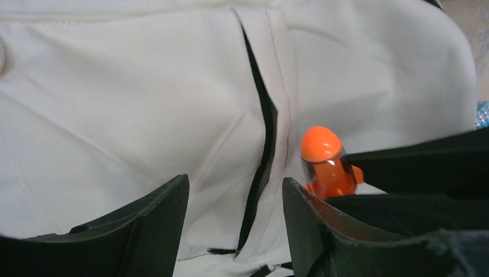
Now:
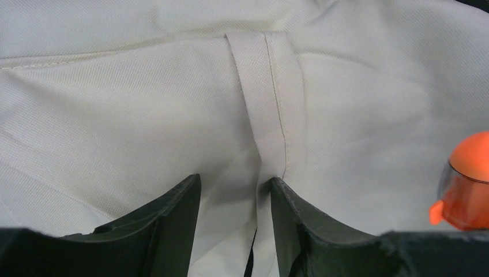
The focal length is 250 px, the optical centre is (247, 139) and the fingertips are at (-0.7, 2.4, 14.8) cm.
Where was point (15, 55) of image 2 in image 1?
[38, 12]
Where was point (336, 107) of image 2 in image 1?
[320, 79]
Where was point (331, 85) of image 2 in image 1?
[316, 59]
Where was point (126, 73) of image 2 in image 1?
[140, 35]
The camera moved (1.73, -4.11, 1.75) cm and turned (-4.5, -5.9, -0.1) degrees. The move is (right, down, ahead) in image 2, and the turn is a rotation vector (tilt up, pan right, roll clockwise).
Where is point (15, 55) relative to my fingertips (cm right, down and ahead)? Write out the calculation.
Match in image 1: (38, 12)
Lens distortion: small
Corrected for the turn = (38, 12) rotated by (4.5, 5.9, 0.1) degrees = (71, -3)
Parallax in y = -3 - 55 = -58 px
Pixels from centre = -3 - 139 = -142 px
Depth = (focal length × move down - pixels from centre × move ahead) / parallax = (250 × (-4.11) - (-142) × 1.75) / (-58) = (-1027.5 - (-248.5)) / (-58) = -779 / (-58) = 13.4 cm
Right of the camera ≈ -12.6 cm
Down from the camera ≈ -4.6 cm
Offset = (right, down, depth) - fingertips = (-12.6, -4.6, 13.4) - (-0.7, 2.4, 14.8) = (-11.9, -7.0, -1.4) cm
Between the fingers? no
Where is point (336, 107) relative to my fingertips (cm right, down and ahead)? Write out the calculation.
Match in image 1: (320, 79)
Lens distortion: small
Corrected for the turn = (320, 79) rotated by (4.5, 5.9, 0.1) degrees = (351, 55)
Parallax in y = 55 - 107 = -52 px
Pixels from centre = 55 - 139 = -84 px
Depth = (focal length × move down - pixels from centre × move ahead) / parallax = (250 × (-4.11) - (-84) × 1.75) / (-52) = (-1027.5 - (-147)) / (-52) = -880.5 / (-52) = 16.9 cm
Right of the camera = (x - centre x) × depth / focal length = (336 - 247) × 16.9 / 250 = 6.0 cm
Down from the camera = (y - centre y) × depth / focal length = (107 - 139) × 16.9 / 250 = -2.2 cm
Offset = (right, down, depth) - fingertips = (6.0, -2.2, 16.9) - (-0.7, 2.4, 14.8) = (6.7, -4.6, 2.1) cm
Between the fingers? no
